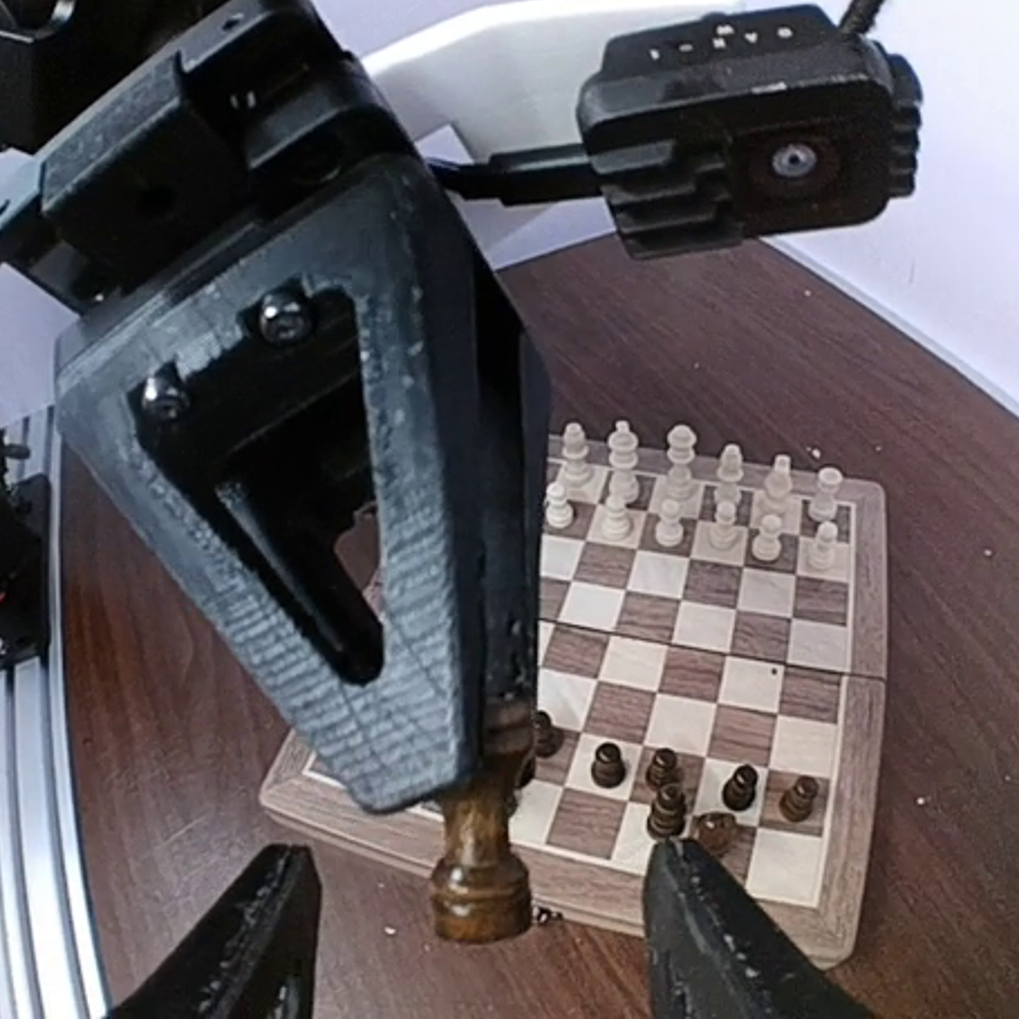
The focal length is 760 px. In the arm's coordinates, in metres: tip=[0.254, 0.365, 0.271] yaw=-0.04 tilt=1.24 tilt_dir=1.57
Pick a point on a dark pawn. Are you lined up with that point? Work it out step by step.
Dark pawn: pixel (740, 789)
Going straight down, the gripper lands at: (482, 882)
Gap right in the picture ≈ 0.085 m
Gap up in the picture ≈ 0.095 m
Picture right, in the arm's axes = (cos(yaw), sin(yaw)) = (cos(-0.04), sin(-0.04)) = (0.999, -0.040)
Picture up, in the arm's axes = (-sin(yaw), cos(yaw)) = (0.040, 0.999)
Move = gap right * picture right + gap up * picture up = 0.085 * (0.999, -0.040) + 0.095 * (0.040, 0.999) = (0.089, 0.092) m
Goal = tip + move = (0.254, 0.365) + (0.089, 0.092) = (0.343, 0.457) m
Length of the move = sqrt(0.089^2 + 0.092^2) = 0.128 m
Lined up (within 0.02 m)? 0.128 >= 0.02, so no
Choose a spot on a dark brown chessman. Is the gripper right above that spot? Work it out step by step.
Dark brown chessman: pixel (800, 796)
Going straight down, the gripper lands at: (482, 882)
Gap right in the picture ≈ 0.110 m
Gap up in the picture ≈ 0.085 m
Picture right, in the arm's axes = (cos(yaw), sin(yaw)) = (cos(-0.04), sin(-0.04)) = (0.999, -0.040)
Picture up, in the arm's axes = (-sin(yaw), cos(yaw)) = (0.040, 0.999)
Move = gap right * picture right + gap up * picture up = 0.110 * (0.999, -0.040) + 0.085 * (0.040, 0.999) = (0.113, 0.081) m
Goal = tip + move = (0.254, 0.365) + (0.113, 0.081) = (0.367, 0.446) m
Length of the move = sqrt(0.113^2 + 0.081^2) = 0.139 m
Lined up (within 0.02 m)? 0.139 >= 0.02, so no
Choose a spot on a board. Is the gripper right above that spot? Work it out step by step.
Board: pixel (706, 650)
Going straight down, the gripper lands at: (482, 882)
Gap right in the picture ≈ 0.087 m
Gap up in the picture ≈ 0.181 m
Picture right, in the arm's axes = (cos(yaw), sin(yaw)) = (cos(-0.04), sin(-0.04)) = (0.999, -0.040)
Picture up, in the arm's axes = (-sin(yaw), cos(yaw)) = (0.040, 0.999)
Move = gap right * picture right + gap up * picture up = 0.087 * (0.999, -0.040) + 0.181 * (0.040, 0.999) = (0.094, 0.177) m
Goal = tip + move = (0.254, 0.365) + (0.094, 0.177) = (0.348, 0.542) m
Length of the move = sqrt(0.094^2 + 0.177^2) = 0.200 m
Lined up (within 0.02 m)? 0.200 >= 0.02, so no
